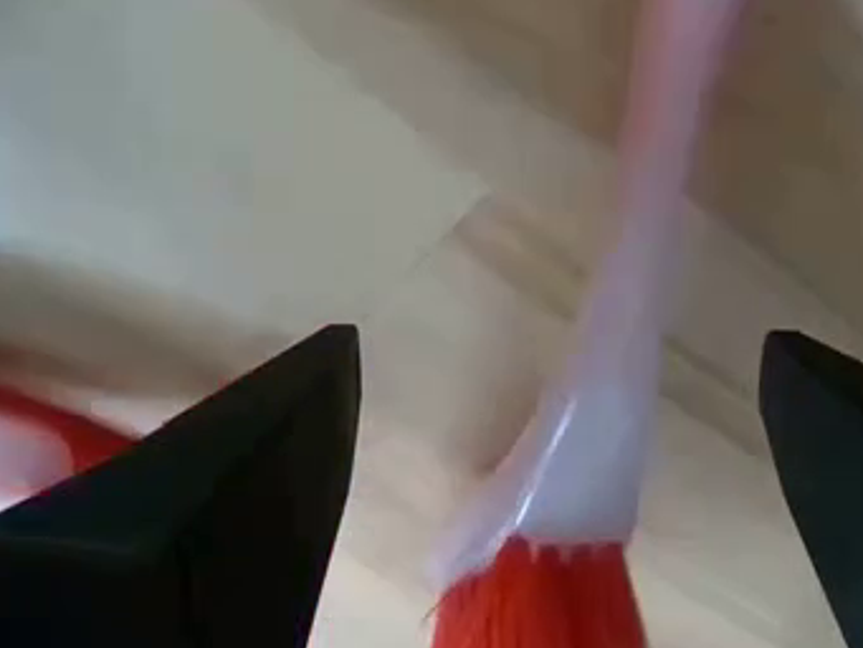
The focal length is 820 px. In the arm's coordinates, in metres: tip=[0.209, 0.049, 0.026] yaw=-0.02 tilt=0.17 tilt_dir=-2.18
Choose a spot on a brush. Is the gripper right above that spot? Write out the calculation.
Brush: at (537, 618)
Going straight down, the gripper lands at: (580, 256)
Gap right in the picture ≈ -0.005 m
Gap up in the picture ≈ -0.059 m
Picture right, in the arm's axes = (cos(yaw), sin(yaw)) = (cos(-0.02), sin(-0.02)) = (1.000, -0.020)
Picture up, in the arm's axes = (-sin(yaw), cos(yaw)) = (0.020, 1.000)
Move = gap right × picture right + gap up × picture up = -0.005 × (1.000, -0.020) + (-0.059) × (0.020, 1.000) = (-0.006, -0.059) m
New position = tip + move = (0.209, 0.049) + (-0.006, -0.059) = (0.203, -0.010) m
Length of the move = √((-0.006)² + (-0.059)²) = 0.059 m
Lined up (within 0.02 m)? 0.059 ≥ 0.02, so no
